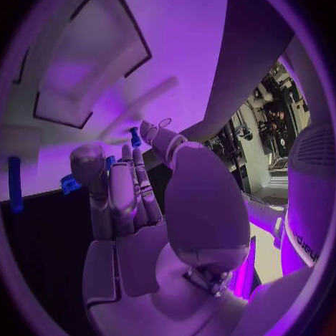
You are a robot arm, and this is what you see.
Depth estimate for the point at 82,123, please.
5.4 centimetres

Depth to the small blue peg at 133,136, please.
12.0 centimetres

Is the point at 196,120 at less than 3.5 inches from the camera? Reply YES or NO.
NO

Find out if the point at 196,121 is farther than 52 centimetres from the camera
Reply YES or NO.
NO

